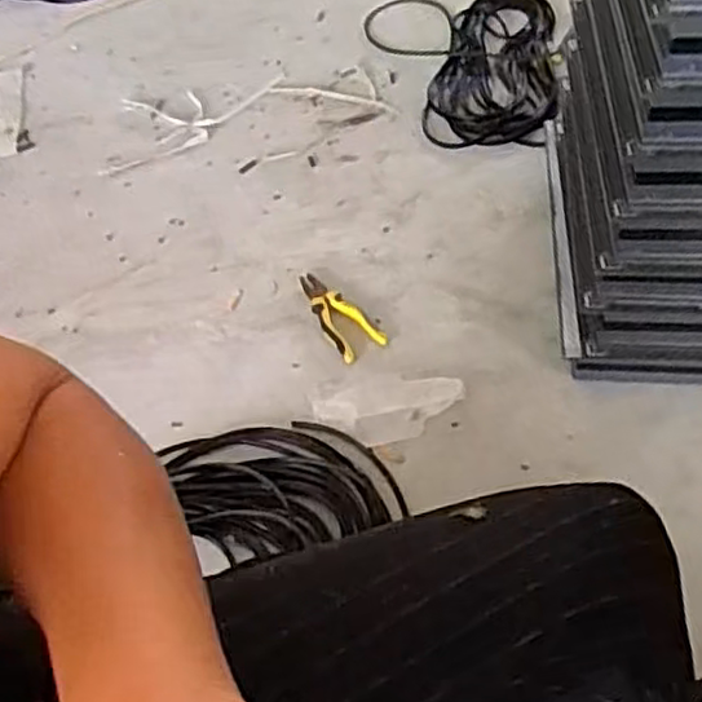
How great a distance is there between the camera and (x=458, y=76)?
65.86 inches

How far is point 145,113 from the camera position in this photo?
1.592 metres

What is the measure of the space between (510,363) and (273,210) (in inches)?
19.16

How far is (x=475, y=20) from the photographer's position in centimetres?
175.3

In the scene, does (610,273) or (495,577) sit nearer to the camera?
(495,577)

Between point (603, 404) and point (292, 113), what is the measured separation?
82.4 centimetres

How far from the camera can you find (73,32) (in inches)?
71.30

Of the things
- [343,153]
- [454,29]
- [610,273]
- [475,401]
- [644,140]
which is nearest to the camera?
[644,140]

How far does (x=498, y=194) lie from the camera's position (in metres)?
1.436

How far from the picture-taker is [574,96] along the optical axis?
141.8 centimetres

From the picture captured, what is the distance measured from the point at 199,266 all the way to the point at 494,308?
47.2 cm

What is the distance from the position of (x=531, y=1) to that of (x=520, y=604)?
1591mm

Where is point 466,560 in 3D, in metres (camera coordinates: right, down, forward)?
(0.063, 0.115, 0.483)

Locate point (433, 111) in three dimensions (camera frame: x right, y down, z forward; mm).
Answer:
(150, -434, 1557)

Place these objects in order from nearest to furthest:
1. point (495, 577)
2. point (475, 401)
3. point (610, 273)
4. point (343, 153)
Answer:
1. point (495, 577)
2. point (610, 273)
3. point (475, 401)
4. point (343, 153)

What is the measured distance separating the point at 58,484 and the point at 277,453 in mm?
812

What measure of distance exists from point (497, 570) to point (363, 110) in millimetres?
1273

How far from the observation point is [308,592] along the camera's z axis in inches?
19.14

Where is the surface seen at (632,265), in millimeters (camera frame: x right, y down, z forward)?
(334, -101, 1027)

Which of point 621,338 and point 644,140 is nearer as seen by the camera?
point 644,140

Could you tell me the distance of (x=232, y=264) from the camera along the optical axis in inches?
54.26

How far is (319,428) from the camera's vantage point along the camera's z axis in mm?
1159
